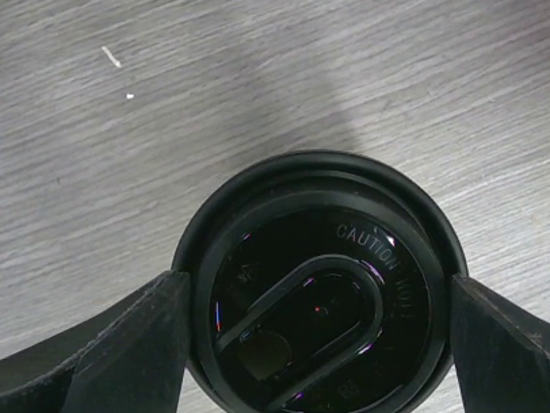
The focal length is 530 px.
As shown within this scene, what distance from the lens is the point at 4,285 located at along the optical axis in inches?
10.07

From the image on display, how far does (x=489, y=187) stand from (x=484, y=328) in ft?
0.470

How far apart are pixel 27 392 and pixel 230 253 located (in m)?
0.074

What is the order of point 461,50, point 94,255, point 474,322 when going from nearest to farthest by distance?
point 474,322 → point 461,50 → point 94,255

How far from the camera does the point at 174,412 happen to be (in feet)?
0.432

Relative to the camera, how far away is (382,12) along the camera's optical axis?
0.230 m

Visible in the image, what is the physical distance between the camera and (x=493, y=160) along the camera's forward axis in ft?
0.777

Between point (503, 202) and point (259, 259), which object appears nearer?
point (259, 259)

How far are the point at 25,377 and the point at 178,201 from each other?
167 mm

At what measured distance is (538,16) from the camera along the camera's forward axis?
22.6 cm

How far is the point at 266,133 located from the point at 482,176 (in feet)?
0.332

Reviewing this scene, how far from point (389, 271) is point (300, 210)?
0.095ft

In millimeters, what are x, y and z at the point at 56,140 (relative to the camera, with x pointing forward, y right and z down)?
(245, -95, -29)

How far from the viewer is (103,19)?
23.6 centimetres

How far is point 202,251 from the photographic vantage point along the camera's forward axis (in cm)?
14.6

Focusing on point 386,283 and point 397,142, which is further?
point 397,142

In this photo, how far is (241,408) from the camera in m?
0.146

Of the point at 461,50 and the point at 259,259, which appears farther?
the point at 461,50

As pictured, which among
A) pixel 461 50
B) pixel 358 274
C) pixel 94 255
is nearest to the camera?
pixel 358 274

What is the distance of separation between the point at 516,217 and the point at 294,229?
14.8cm

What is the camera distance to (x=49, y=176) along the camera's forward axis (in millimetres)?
247

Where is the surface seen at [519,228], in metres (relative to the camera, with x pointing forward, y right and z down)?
(0.241, 0.116, 0.010)

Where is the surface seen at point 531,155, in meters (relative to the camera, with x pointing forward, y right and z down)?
(0.236, 0.119, -0.024)
